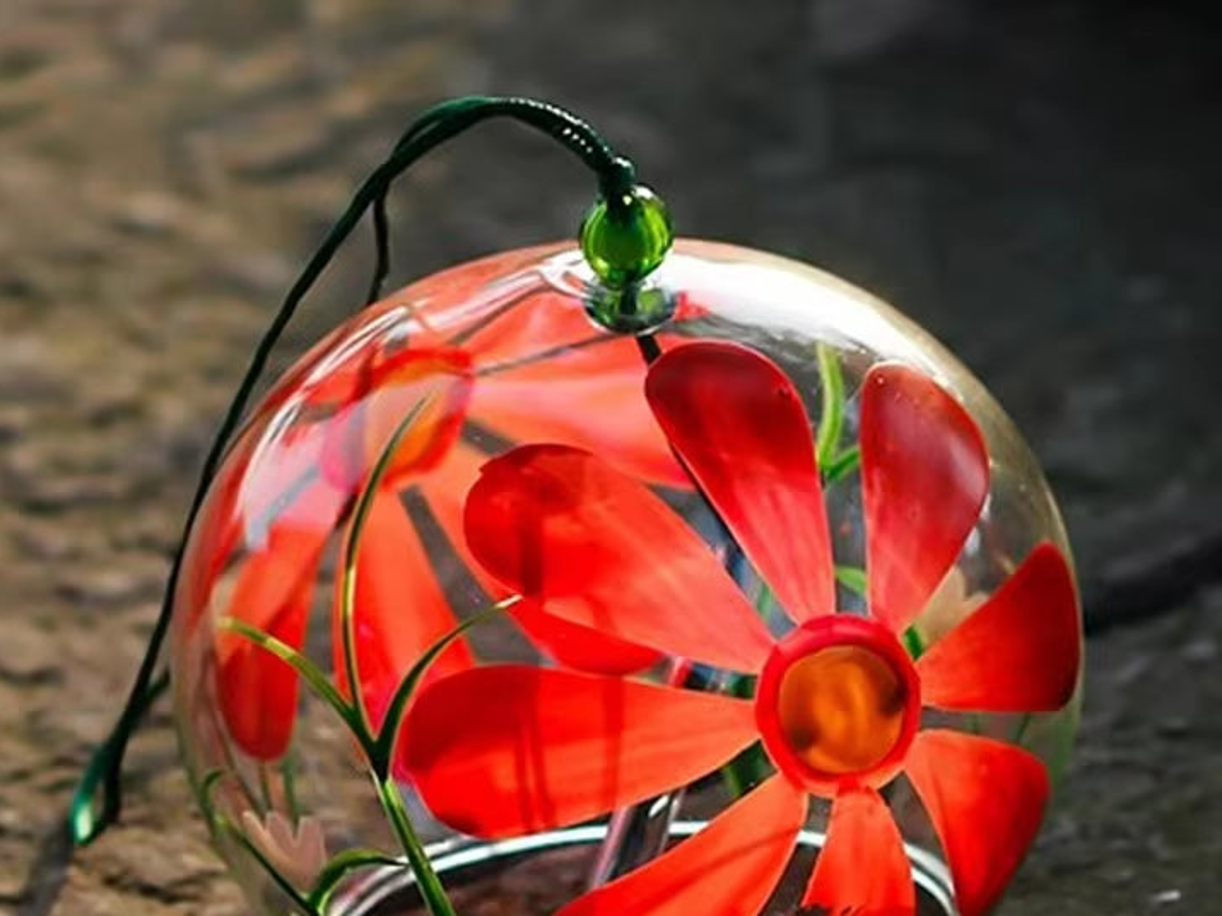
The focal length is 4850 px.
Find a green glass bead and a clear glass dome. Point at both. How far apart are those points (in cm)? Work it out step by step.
Green glass bead: at (626, 238), depth ≈ 43.6 cm
Clear glass dome: at (624, 672), depth ≈ 42.7 cm
Difference across the image ≈ 3.9 cm
Depth difference = 43.6 - 42.7 = 0.9 cm
Distance = √(difference across the image² + depth difference²) = √(3.9² + 0.9²) = 4.0 cm
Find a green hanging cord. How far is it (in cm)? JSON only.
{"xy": [423, 137], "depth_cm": 44.1}
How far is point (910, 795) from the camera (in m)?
0.446
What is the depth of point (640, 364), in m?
0.433
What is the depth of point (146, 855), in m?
0.504
